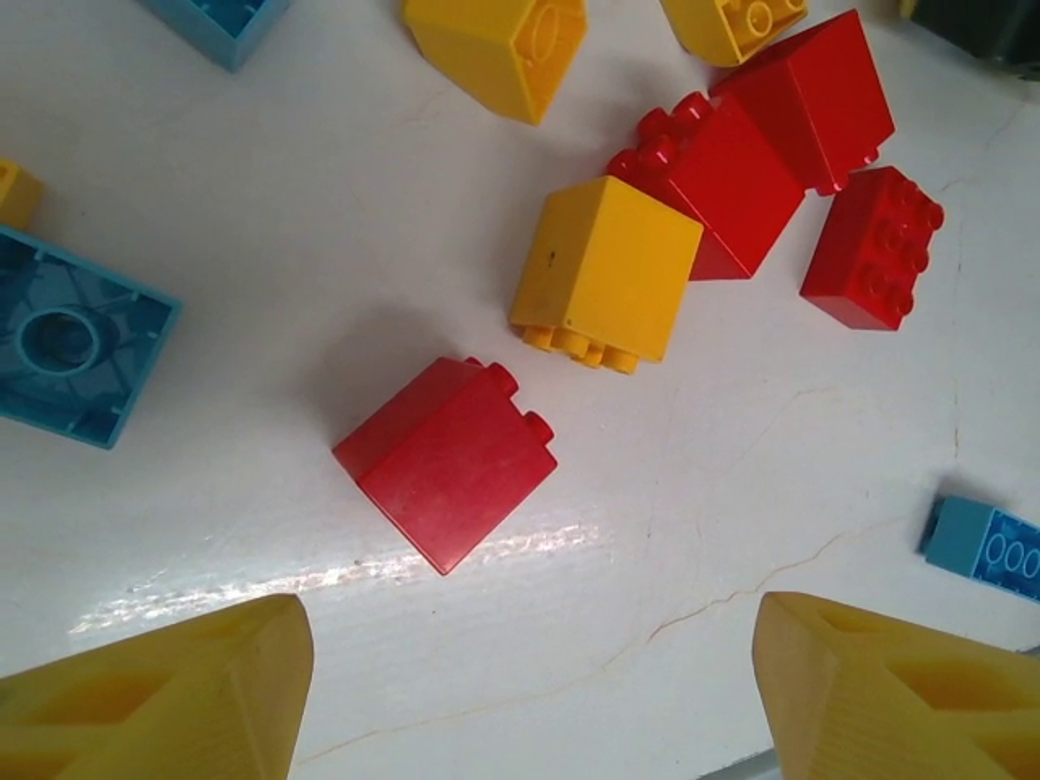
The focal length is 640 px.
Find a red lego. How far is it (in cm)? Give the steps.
Position in the image: (447, 463)
Edges: (386, 515), (513, 398)
Size in pixels = √((513 − 386)² + (515 − 398)²) = 173 px
True size ≈ 3.8 cm
Distance = focal length × true size / size in pixels = 640 × 3.8 / 173 = 14.1 cm
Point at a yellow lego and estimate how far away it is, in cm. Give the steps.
Position in the image: (605, 270)
Edges: (578, 360), (633, 189)
Size in pixels = √((633 − 578)² + (360 − 189)²) = 180 px
True size ≈ 4.4 cm
Distance = focal length × true size / size in pixels = 640 × 4.4 / 180 = 15.6 cm
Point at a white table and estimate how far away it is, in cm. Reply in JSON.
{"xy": [246, 195], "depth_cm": 14.6}
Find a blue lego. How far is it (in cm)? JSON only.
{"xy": [65, 333], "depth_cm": 12.1}
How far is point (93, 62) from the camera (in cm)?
13.1
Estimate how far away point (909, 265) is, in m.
0.218
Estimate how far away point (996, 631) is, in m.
0.317
